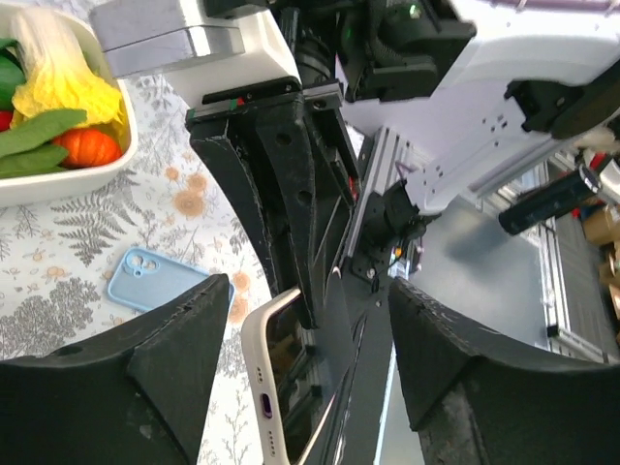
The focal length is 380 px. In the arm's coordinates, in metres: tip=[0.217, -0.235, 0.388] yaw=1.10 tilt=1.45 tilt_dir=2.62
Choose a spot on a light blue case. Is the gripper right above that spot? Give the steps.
Light blue case: at (147, 280)
Spot straight below the gripper: (276, 311)
Gap right in the picture ≈ -0.057 m
Gap up in the picture ≈ 0.146 m
Picture right, in the arm's axes = (cos(yaw), sin(yaw)) = (cos(1.10), sin(1.10)) = (0.454, 0.891)
Picture up, in the arm's axes = (-sin(yaw), cos(yaw)) = (-0.891, 0.454)
Move = gap right × picture right + gap up × picture up = -0.057 × (0.454, 0.891) + 0.146 × (-0.891, 0.454) = (-0.156, 0.015) m
Goal = tip + move = (0.217, -0.235) + (-0.156, 0.015) = (0.061, -0.220) m
Length of the move = √((-0.156)² + 0.015²) = 0.157 m
Lined up (within 0.02 m)? 0.157 ≥ 0.02, so no
